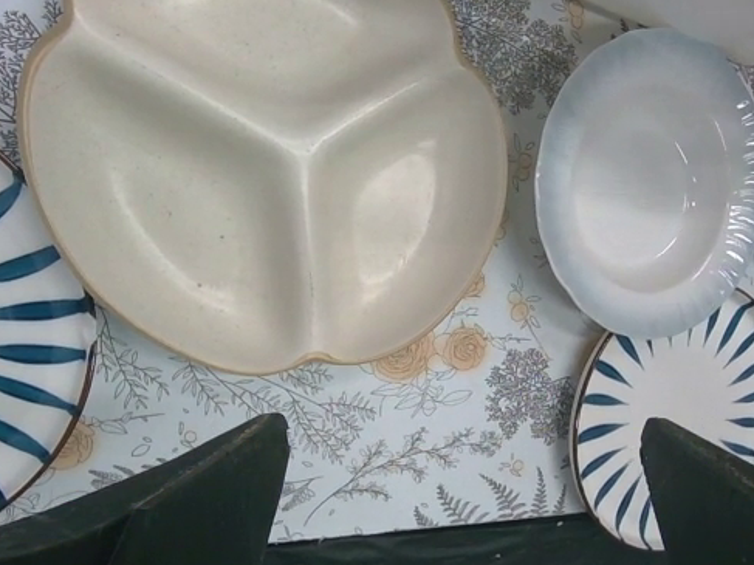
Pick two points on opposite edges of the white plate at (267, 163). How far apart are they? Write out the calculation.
True span ~ 20.9 cm
Opposite edges: (28, 177), (505, 177)
Apparent span = 505 - 28 = 477 px
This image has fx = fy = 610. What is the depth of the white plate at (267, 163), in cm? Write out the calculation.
Distance from the camera = focal length * true span / apparent span = 610 * 20.9 / 477 = 26.7 cm
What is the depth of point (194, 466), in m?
0.10
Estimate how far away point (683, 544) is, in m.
0.12
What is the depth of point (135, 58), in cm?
24.2
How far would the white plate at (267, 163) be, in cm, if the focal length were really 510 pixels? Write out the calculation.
Distance from the camera = focal length * true span / apparent span = 510 * 20.9 / 477 = 22.3 cm
